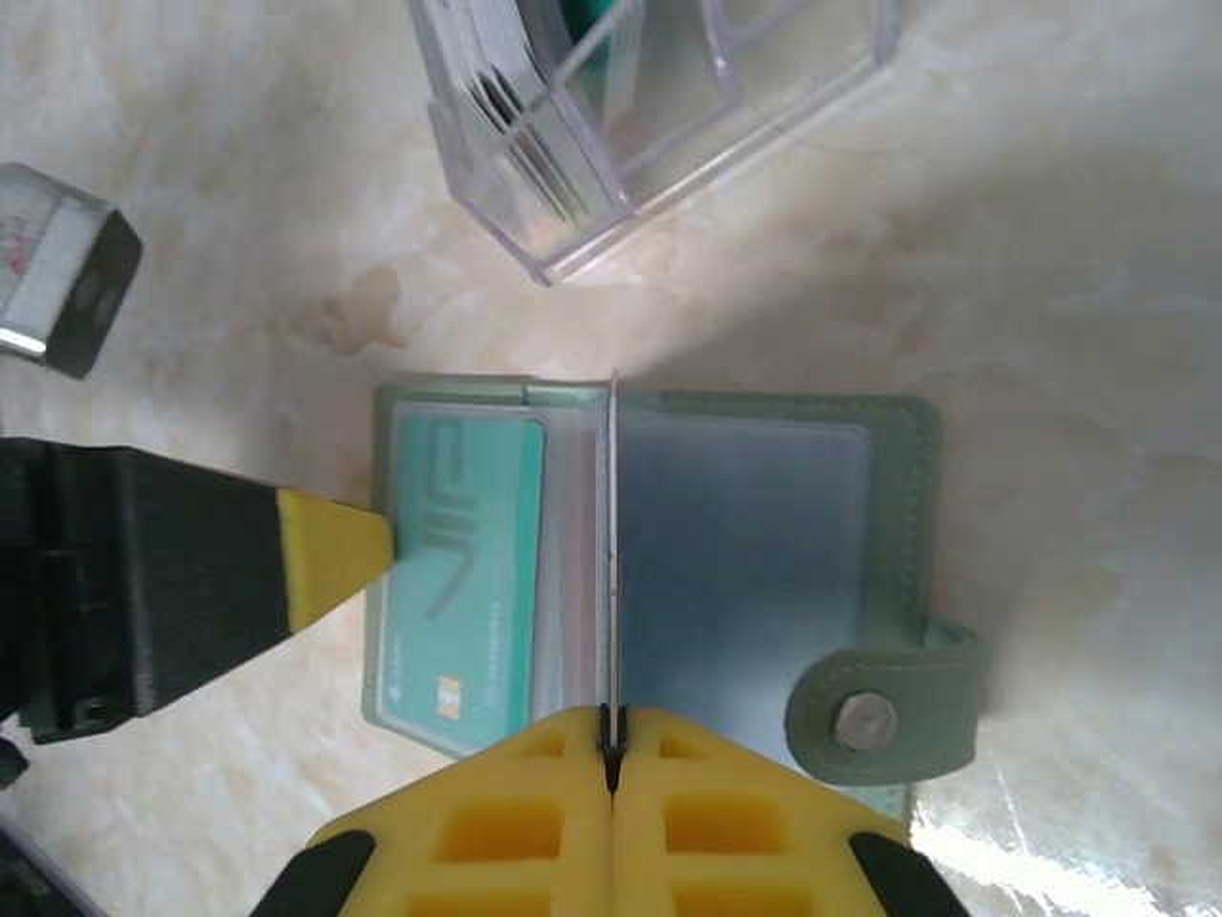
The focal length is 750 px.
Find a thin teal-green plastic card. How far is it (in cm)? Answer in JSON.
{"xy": [461, 575], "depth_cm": 20.0}
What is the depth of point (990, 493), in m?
0.136
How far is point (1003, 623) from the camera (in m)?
0.134
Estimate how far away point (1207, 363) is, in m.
0.117
